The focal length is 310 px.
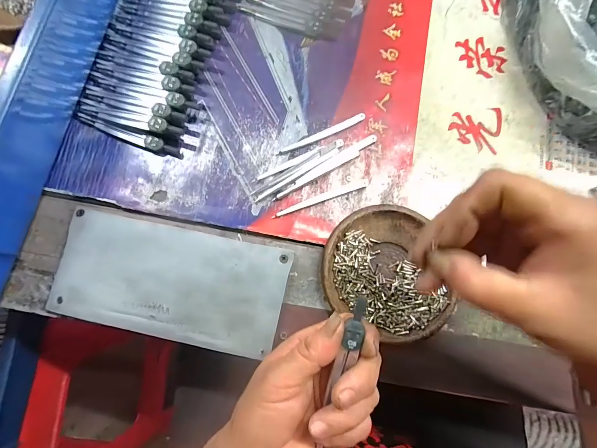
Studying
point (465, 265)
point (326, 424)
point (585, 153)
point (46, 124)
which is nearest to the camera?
point (465, 265)

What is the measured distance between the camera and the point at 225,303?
0.884 ft

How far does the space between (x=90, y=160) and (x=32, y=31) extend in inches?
4.19

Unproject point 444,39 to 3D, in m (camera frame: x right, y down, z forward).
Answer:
(0.152, -0.192, 0.327)

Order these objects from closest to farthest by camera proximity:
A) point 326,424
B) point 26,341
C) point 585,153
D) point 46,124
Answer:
1. point 326,424
2. point 46,124
3. point 585,153
4. point 26,341

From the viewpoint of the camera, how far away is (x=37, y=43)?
0.811ft

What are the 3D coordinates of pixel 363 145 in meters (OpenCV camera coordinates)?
(0.063, -0.077, 0.306)

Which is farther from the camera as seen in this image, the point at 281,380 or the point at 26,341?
the point at 26,341

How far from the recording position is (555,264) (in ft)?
0.473

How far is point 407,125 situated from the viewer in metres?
0.310

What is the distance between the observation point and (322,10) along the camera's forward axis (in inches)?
12.82

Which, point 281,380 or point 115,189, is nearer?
point 281,380

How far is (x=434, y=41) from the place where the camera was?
1.070ft

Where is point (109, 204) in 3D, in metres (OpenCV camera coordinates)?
(-0.177, -0.018, 0.292)

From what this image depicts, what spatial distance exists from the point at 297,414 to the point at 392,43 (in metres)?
0.350

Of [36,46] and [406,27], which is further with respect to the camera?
[406,27]

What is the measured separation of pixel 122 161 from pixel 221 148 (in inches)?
3.84

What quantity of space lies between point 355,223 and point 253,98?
0.164 m

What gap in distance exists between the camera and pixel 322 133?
310 mm

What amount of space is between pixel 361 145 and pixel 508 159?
0.142m

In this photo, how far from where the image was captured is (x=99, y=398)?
33.64 inches

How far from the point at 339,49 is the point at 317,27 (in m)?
0.032

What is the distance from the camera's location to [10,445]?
386mm
